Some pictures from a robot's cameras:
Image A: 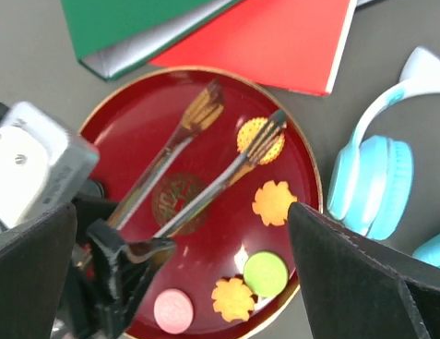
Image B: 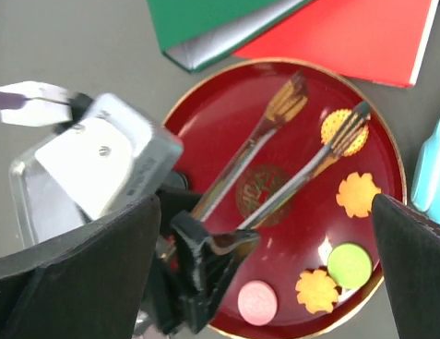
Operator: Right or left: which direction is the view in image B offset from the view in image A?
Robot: Left.
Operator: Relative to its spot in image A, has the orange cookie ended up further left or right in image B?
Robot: Right.
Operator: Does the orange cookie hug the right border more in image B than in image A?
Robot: Yes.
